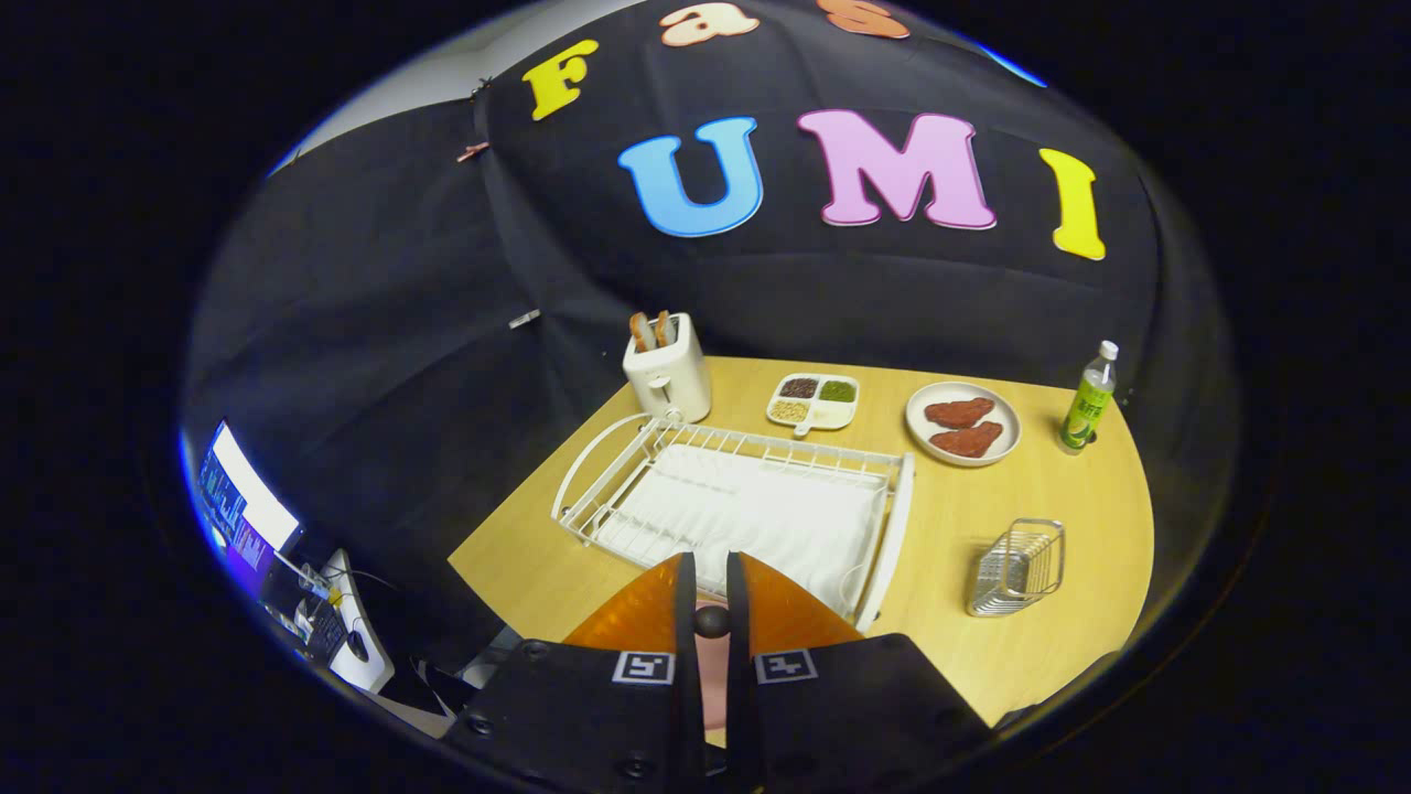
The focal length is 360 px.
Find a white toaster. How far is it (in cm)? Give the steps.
Pixel: (668, 376)
Opposite edges: (633, 387), (702, 360)
Apparent span = √((702 − 633)² + (387 − 360)²) = 74 px
Real span ≈ 12.7 cm
Distance = focal length × real span ÷ apparent span = 360 × 12.7 ÷ 74 = 61.8 cm
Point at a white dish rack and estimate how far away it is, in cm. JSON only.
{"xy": [712, 492], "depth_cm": 50.4}
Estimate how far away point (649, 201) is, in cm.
66.7
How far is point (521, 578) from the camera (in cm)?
42.1
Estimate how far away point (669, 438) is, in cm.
62.5
